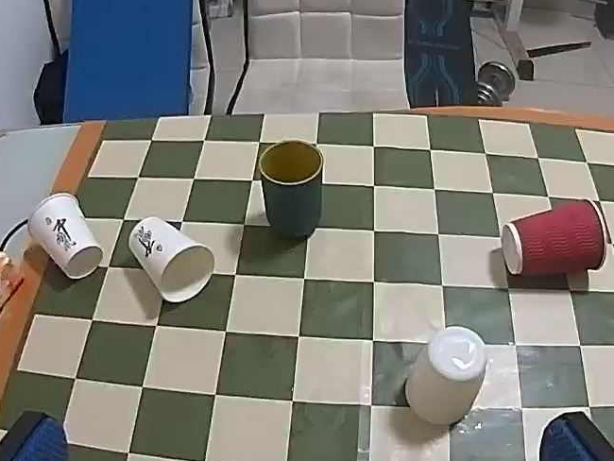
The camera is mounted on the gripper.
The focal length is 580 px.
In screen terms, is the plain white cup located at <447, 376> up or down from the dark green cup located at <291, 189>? down
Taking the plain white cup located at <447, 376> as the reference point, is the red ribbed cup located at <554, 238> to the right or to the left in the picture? right
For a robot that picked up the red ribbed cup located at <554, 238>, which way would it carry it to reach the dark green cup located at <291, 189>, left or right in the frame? left
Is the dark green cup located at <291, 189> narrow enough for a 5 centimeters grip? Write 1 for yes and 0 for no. 0
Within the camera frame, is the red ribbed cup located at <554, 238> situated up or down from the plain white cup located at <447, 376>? up
